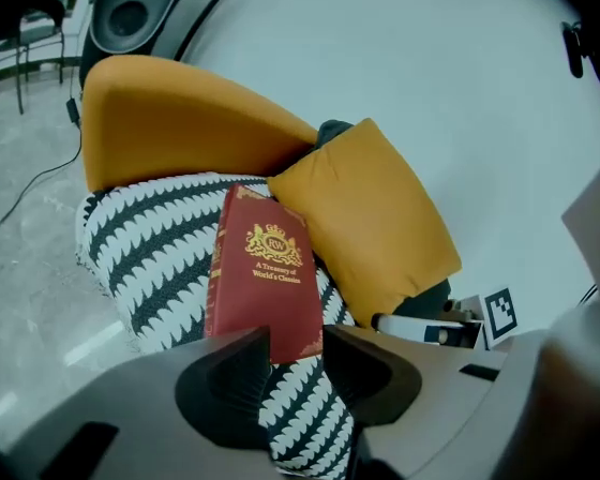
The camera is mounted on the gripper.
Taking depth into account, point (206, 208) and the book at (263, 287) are 0.17 m apart.
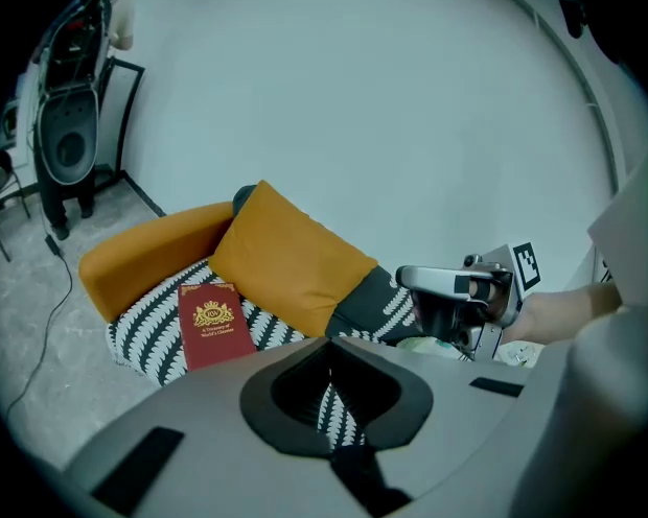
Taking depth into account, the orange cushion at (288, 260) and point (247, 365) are 0.42 m apart.
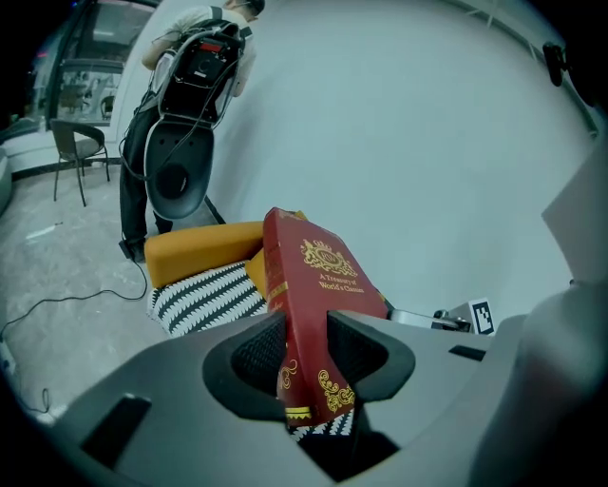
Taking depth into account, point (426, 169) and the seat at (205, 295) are 0.92 m apart.
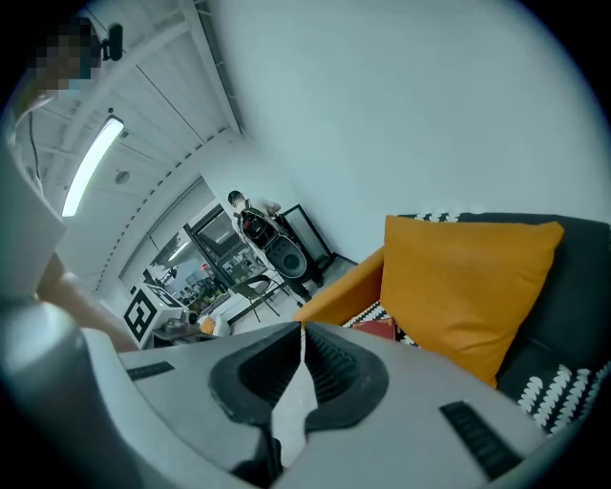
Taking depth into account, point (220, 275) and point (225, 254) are 0.37 m apart.
